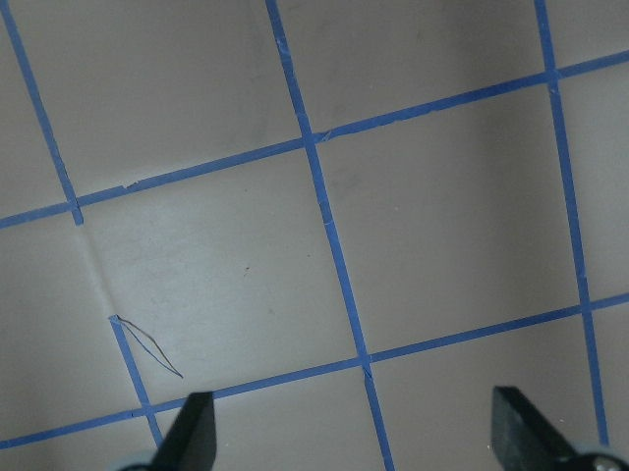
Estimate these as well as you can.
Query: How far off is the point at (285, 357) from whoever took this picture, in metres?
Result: 0.493 metres.
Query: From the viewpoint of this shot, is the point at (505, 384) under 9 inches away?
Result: No.
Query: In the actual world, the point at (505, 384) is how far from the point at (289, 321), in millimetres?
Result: 246 millimetres.
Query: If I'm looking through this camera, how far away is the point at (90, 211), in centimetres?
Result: 46.3 centimetres.
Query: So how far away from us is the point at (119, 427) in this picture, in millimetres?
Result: 512 millimetres.
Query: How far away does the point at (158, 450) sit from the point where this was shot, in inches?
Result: 4.4 inches.
